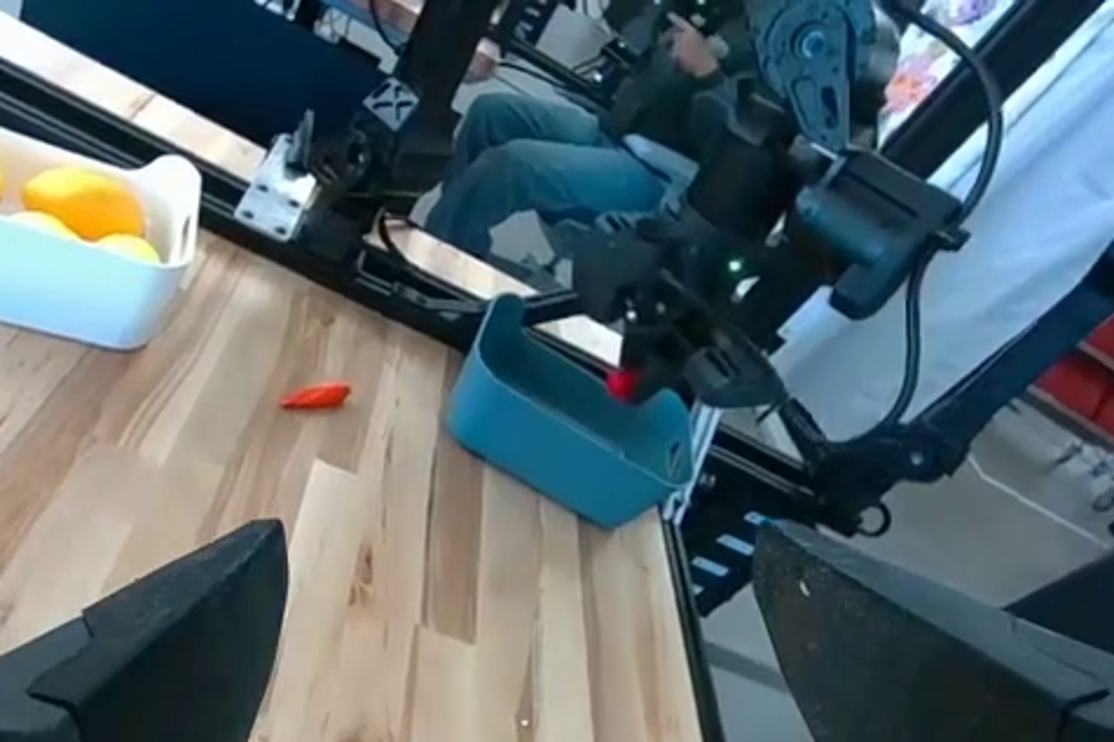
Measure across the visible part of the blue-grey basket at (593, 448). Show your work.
True size ≈ 19.3 cm
Edge pixels: (468, 357), (675, 485)
Size in pixels = sqrt((675 - 468)^2 + (485 - 357)^2) = 243 px
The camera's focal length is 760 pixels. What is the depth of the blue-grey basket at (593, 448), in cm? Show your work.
Distance from the camera = focal length * true size / size in pixels = 760 * 19.3 / 243 = 60.4 cm
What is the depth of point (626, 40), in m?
1.749
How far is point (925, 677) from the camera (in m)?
0.073
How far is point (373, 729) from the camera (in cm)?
41.5
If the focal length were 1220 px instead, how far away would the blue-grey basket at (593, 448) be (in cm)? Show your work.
Distance from the camera = focal length * true size / size in pixels = 1220 * 19.3 / 243 = 96.9 cm
